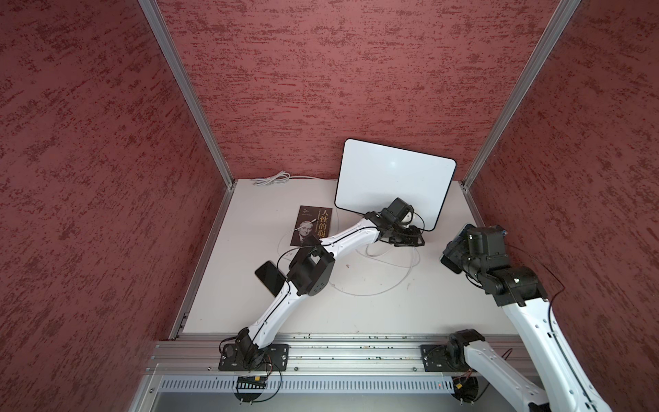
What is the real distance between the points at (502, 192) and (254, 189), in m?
1.09
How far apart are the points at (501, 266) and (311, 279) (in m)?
0.41
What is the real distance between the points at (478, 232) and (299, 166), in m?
0.86
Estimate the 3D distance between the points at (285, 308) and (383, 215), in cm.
38.6
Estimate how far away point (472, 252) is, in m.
0.56
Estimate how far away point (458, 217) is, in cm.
110.9
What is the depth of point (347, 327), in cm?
81.2
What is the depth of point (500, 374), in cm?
54.1
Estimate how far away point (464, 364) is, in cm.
64.3
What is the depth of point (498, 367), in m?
0.55
